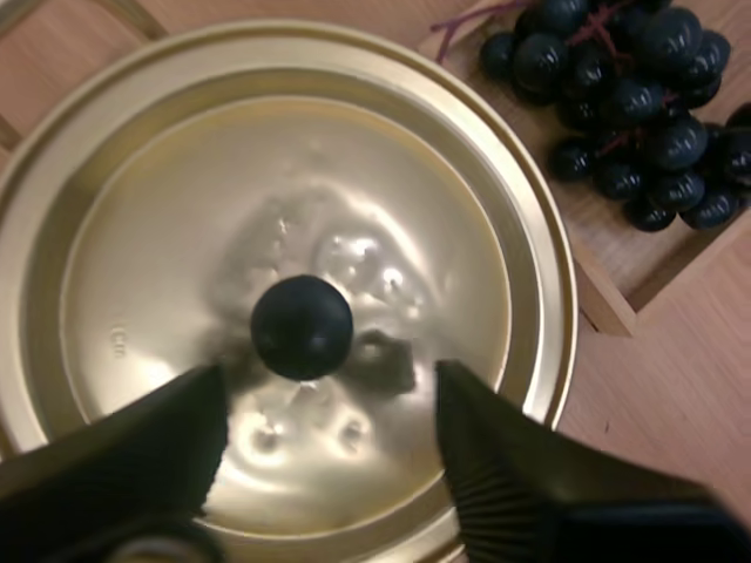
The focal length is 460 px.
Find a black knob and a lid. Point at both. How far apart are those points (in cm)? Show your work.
Black knob: at (300, 319), depth ≈ 11.7 cm
Lid: at (249, 155), depth ≈ 13.3 cm
Gap across the image ≈ 5.0 cm
Depth gap = 13.3 - 11.7 = 1.6 cm
Straight-line distance = √(gap across the image² + depth gap²) = √(5.0² + 1.6²) = 5.2 cm
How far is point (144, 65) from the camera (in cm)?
12.0
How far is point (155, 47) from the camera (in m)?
0.120
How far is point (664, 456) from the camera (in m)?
0.236
